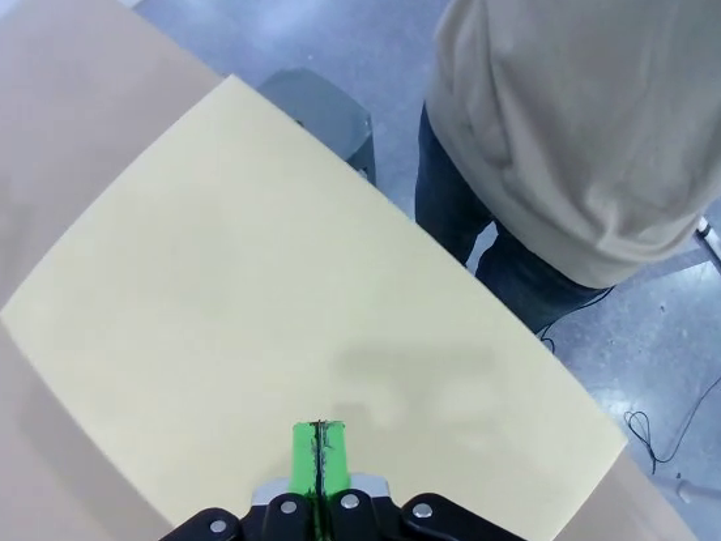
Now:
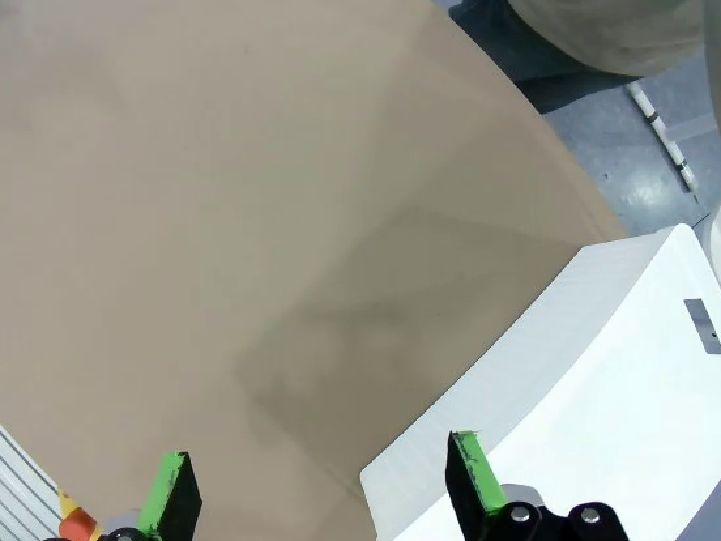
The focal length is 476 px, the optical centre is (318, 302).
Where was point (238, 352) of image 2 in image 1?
out of view
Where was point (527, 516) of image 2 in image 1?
on the gripper
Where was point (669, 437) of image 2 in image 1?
out of view
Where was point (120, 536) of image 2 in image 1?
on the gripper
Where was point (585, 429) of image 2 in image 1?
out of view
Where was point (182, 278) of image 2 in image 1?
out of view
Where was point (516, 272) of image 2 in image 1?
out of view
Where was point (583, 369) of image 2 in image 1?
out of view
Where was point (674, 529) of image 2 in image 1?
out of view
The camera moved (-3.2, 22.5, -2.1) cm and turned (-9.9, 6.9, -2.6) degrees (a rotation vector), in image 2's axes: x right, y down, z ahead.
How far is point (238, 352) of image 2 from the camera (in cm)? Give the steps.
In image 1: out of view, so can't triangulate
Estimated depth ~ 40.6 cm
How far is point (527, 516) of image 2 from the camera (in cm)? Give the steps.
In image 1: it moves with the camera, so can't triangulate
Estimated depth ~ 8.8 cm
